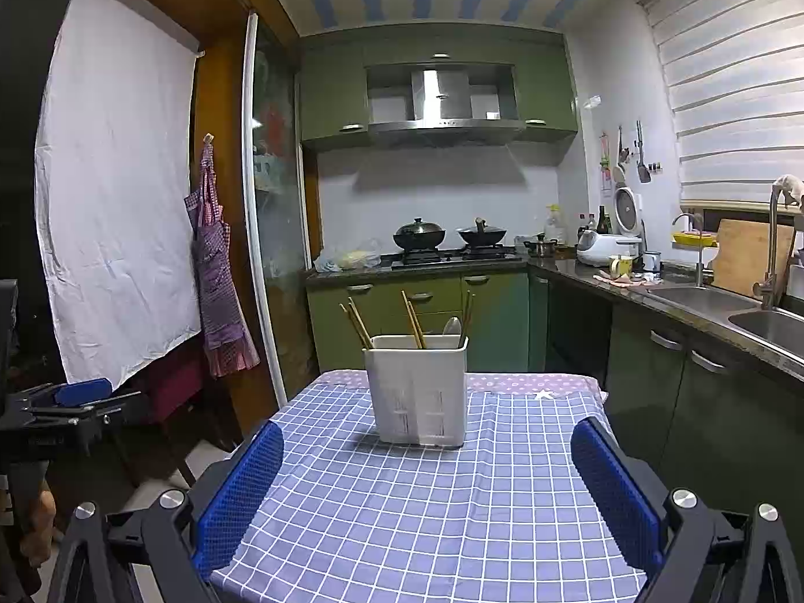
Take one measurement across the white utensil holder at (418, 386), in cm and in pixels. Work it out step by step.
True size: about 13.9 cm
Edge pixels: (370, 391), (465, 391)
Apparent size = 465 - 370 = 95 px
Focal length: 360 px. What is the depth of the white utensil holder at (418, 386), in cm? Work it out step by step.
Distance from the camera = focal length * true size / apparent size = 360 * 13.9 / 95 = 52.7 cm
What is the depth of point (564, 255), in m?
2.145
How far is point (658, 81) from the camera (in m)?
1.172
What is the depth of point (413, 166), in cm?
231.9
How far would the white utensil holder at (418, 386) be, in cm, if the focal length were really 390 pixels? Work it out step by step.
Distance from the camera = focal length * true size / apparent size = 390 * 13.9 / 95 = 57.1 cm
